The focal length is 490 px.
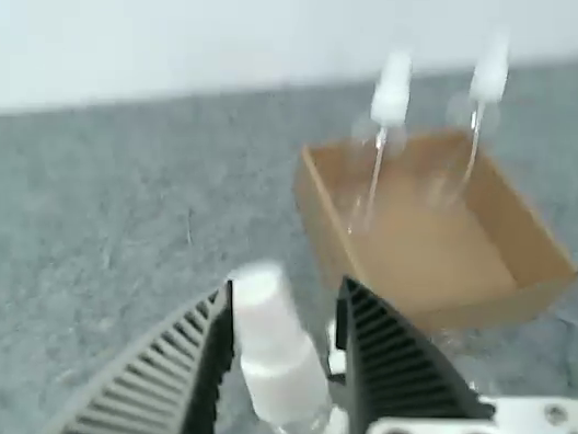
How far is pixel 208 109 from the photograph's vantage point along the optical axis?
1.603 ft

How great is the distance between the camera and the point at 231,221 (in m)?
0.398

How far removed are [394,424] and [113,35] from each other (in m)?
0.440

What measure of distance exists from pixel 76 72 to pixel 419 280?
1.151 ft

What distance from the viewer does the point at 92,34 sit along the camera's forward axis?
0.428 metres

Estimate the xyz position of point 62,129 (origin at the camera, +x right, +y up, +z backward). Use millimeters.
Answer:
(-204, 79, -447)

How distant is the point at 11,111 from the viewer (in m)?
0.454

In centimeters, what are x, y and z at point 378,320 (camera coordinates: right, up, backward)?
(2.0, -2.3, -10.9)

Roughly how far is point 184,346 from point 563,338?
1.142 feet

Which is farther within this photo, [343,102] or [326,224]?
[343,102]

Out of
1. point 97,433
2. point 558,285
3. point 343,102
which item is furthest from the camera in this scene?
point 343,102

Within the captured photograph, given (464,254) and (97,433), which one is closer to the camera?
(97,433)

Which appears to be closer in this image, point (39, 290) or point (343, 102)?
point (39, 290)

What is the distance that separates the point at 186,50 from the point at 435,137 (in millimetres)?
243

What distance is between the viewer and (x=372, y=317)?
11.1cm

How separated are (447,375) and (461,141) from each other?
0.367m

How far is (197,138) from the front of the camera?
0.459 m

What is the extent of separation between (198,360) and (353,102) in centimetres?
46.0

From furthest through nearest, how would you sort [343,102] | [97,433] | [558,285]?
[343,102] → [558,285] → [97,433]

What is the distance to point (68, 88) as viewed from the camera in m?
0.456

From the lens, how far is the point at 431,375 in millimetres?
91

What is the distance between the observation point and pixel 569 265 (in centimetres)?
33.9

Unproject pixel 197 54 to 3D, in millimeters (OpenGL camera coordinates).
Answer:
(-88, 156, -472)
